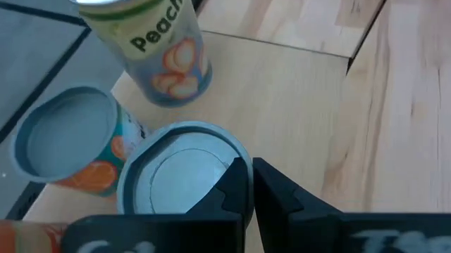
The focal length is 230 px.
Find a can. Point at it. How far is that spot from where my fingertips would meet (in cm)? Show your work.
Where the fingertips would meet: at (248, 168), depth ≈ 11.0 cm
Can: at (77, 138), depth ≈ 11.6 cm
Forward = object depth - fingertip depth = 11.6 - 11.0 = 0.6 cm
Right of the fingertips ≈ -8.7 cm
Down from the fingertips ≈ -1.4 cm
Straight-line distance = √(forward² + right² + down²) = √(0.6² + (-8.7)² + (-1.4)²) = 8.8 cm
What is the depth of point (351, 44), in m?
0.240
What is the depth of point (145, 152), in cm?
10.9
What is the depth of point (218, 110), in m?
0.179
